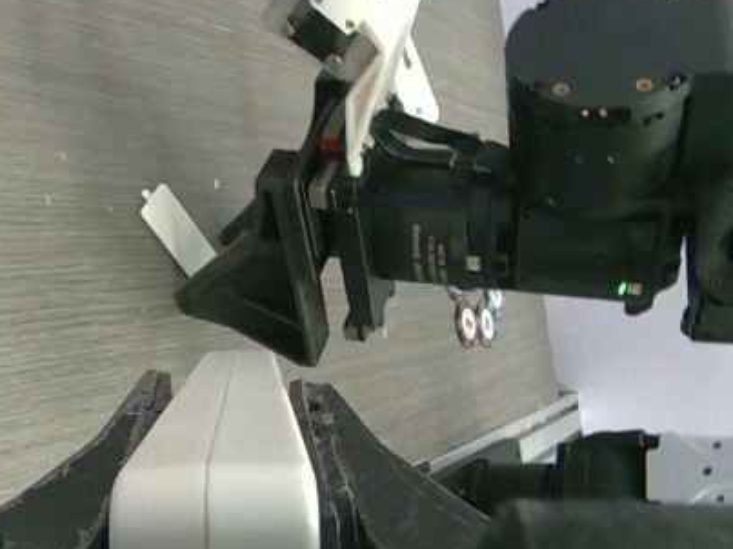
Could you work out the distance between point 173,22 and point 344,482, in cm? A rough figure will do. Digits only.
37

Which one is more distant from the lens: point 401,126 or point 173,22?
point 173,22

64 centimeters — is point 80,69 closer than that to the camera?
yes

